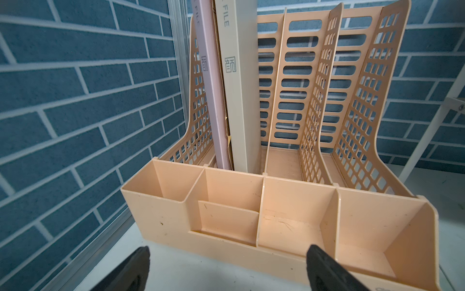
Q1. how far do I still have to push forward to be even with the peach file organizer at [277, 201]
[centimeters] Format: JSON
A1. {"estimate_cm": 9.7}

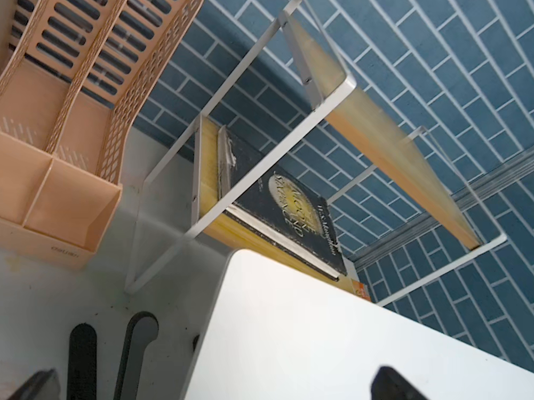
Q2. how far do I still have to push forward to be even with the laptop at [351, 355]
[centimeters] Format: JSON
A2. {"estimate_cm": 5.8}

